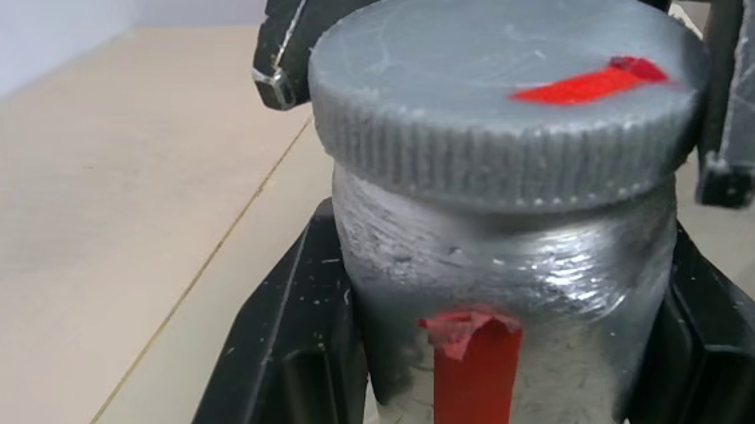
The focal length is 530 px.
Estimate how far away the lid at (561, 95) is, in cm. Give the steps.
Real span ≈ 4.1 cm
Edges: (312, 95), (700, 95)
Apparent span = 700 − 312 = 388 px
Depth = focal length × real span / apparent span = 530 × 4.1 / 388 = 5.6 cm
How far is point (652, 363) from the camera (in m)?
0.068
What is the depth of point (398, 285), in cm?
6.0
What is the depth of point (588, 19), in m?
0.066
